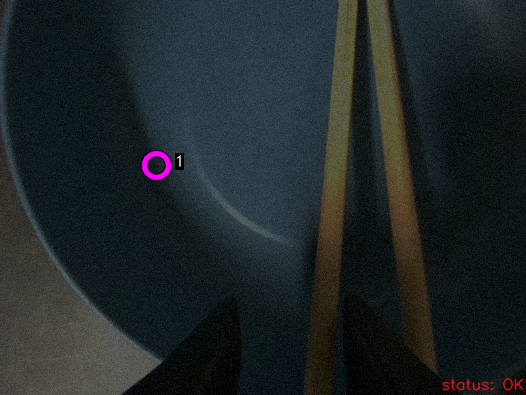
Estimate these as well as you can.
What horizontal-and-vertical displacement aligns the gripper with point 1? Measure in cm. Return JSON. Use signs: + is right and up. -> {"right_cm": -5.3, "up_cm": 2.2}
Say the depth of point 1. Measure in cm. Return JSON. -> {"answer_cm": 14.5}
